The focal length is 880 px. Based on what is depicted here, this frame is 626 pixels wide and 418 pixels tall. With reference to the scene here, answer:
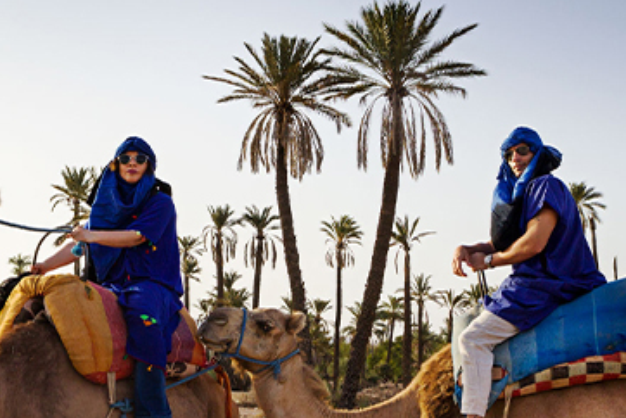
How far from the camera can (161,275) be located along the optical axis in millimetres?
5387

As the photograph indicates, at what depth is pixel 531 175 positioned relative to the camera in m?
5.41

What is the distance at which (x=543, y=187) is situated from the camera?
207 inches

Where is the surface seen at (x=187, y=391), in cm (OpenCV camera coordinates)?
(-80, 117, 552)

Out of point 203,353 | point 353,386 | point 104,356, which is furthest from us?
point 353,386

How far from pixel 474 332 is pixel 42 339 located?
8.09ft

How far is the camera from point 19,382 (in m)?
4.47

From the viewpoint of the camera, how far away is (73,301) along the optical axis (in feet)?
15.7

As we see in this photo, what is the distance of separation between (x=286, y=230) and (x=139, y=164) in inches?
1063

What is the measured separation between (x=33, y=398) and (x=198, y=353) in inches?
53.3

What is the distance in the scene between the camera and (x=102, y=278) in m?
5.49

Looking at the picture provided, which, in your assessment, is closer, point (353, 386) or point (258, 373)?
point (258, 373)

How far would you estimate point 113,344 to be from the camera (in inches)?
189

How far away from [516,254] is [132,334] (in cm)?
227

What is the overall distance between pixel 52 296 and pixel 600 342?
308 centimetres

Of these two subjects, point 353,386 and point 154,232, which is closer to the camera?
point 154,232

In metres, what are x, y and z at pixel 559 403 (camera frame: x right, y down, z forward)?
(1.40, 1.11, 4.97)

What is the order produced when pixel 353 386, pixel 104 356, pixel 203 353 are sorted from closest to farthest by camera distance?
pixel 104 356 → pixel 203 353 → pixel 353 386

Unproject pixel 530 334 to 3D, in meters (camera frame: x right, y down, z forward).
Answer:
(1.27, 0.74, 5.14)

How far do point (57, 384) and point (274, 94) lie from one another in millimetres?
29772

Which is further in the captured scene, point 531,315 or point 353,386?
point 353,386

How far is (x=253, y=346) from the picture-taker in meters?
5.11

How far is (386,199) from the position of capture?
31.3m
